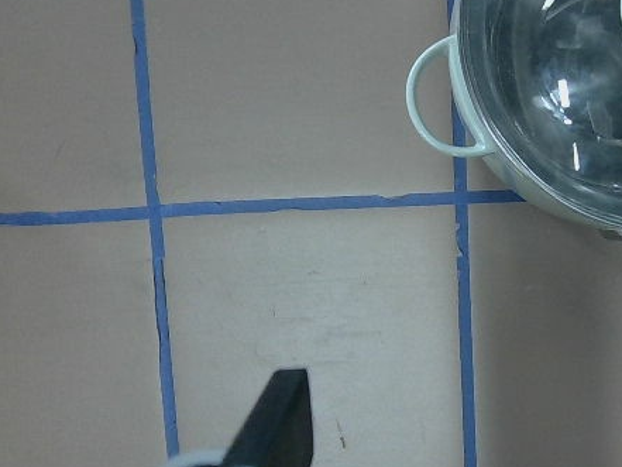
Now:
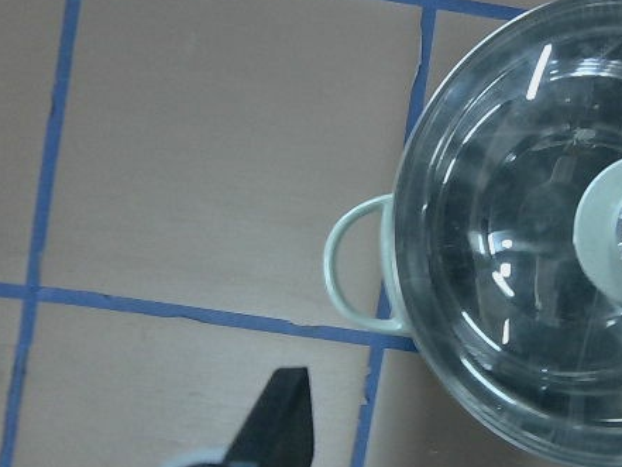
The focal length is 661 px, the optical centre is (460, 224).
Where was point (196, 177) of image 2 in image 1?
[272, 82]
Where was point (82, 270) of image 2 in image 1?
[193, 184]
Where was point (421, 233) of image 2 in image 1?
[486, 61]
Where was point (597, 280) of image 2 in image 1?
out of view
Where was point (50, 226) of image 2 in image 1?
[157, 151]
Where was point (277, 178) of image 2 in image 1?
[342, 69]
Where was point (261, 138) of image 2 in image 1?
[321, 36]
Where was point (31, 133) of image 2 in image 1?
[124, 72]
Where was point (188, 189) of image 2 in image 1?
[267, 95]
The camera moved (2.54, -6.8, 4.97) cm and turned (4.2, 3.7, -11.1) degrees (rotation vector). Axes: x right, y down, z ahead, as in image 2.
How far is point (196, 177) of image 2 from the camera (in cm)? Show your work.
Match in image 1: (272, 82)
Lens distortion: small
Without the rotation = (272, 82) rotated by (-4.2, -3.7, 11.1) degrees = (255, 92)
Shift in y = 92 - 177 = -85 px
Pixels from centre = 92 - 224 = -132 px
Depth = (focal length * move down - pixels from centre * move ahead) / shift = (661 * (-6.8) - (-132) * 4.97) / (-85) = (-4494.8 - (-656.04)) / (-85) = -3838.76 / (-85) = 45.2 cm
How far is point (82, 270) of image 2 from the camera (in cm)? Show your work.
Match in image 1: (193, 184)
Lens distortion: small
Without the rotation = (193, 184) rotated by (-4.2, -3.7, 11.1) degrees = (152, 176)
Shift in y = 176 - 270 = -94 px
Pixels from centre = 176 - 224 = -48 px
Depth = (focal length * move down - pixels from centre * move ahead) / shift = (661 * (-6.8) - (-48) * 4.97) / (-94) = (-4494.8 - (-238.56)) / (-94) = -4256.24 / (-94) = 45.3 cm
